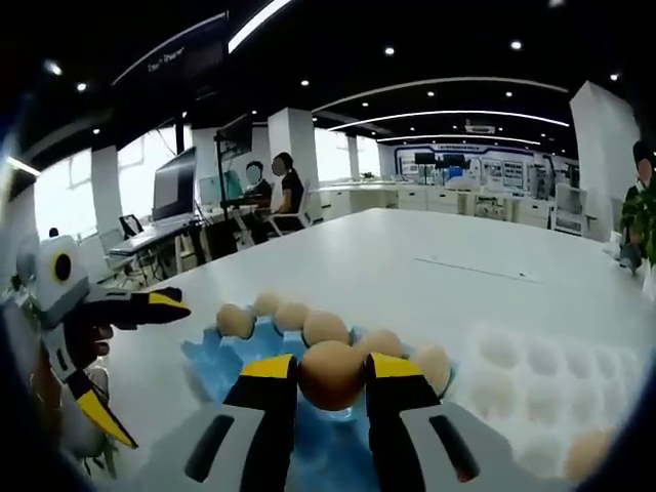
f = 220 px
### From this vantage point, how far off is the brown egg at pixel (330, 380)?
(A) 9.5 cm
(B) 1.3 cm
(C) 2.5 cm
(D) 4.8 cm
(A) 9.5 cm

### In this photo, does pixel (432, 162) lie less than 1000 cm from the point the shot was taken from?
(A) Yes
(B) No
(A) Yes

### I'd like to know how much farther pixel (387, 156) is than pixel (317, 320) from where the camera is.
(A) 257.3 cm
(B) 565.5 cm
(B) 565.5 cm

